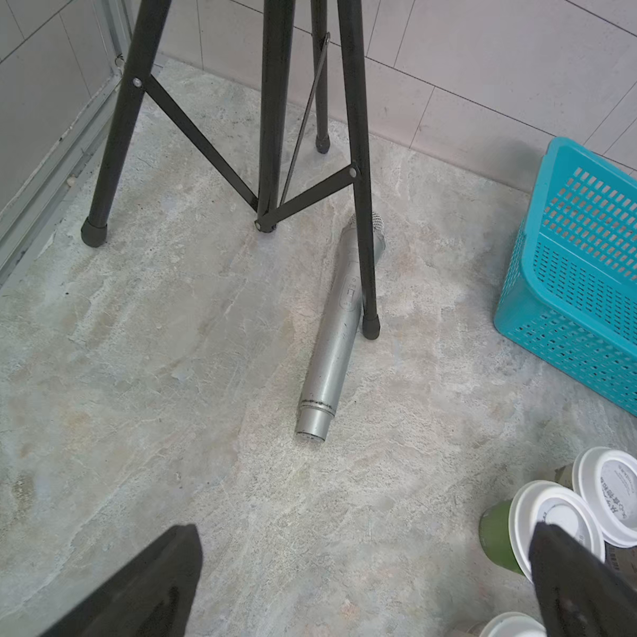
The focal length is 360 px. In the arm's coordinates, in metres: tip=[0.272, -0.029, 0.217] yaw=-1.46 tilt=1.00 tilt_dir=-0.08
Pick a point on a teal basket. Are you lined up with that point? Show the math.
Teal basket: at (533, 221)
Going straight down, the gripper lands at: (288, 538)
Offset right in the picture ≈ 0.196 m
Offset up in the picture ≈ 0.253 m
Picture right, in the arm's axes = (cos(yaw), sin(yaw)) = (cos(-1.46), sin(-1.46)) = (0.111, -0.994)
Picture up, in the arm's axes = (-sin(yaw), cos(yaw)) = (0.994, 0.111)
Move = offset right · picture right + offset up · picture up = 0.196 · (0.111, -0.994) + 0.253 · (0.994, 0.111) = (0.273, -0.167) m
Goal = tip + move = (0.272, -0.029) + (0.273, -0.167) = (0.545, -0.196) m
Distance to move = √(0.273² + (-0.167)²) = 0.320 m
Lined up (within 0.02 m)? 0.320 ≥ 0.02, so no
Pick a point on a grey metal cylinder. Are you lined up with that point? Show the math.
Grey metal cylinder: at (340, 330)
Going straight down, the gripper lands at: (288, 538)
Offset right in the picture ≈ 0.026 m
Offset up in the picture ≈ 0.154 m
Picture right, in the arm's axes = (cos(yaw), sin(yaw)) = (cos(-1.46), sin(-1.46)) = (0.111, -0.994)
Picture up, in the arm's axes = (-sin(yaw), cos(yaw)) = (0.994, 0.111)
Move = offset right · picture right + offset up · picture up = 0.026 · (0.111, -0.994) + 0.154 · (0.994, 0.111) = (0.156, -0.009) m
Goal = tip + move = (0.272, -0.029) + (0.156, -0.009) = (0.428, -0.038) m
Distance to move = √(0.156² + (-0.009)²) = 0.156 m
Lined up (within 0.02 m)? 0.156 ≥ 0.02, so no
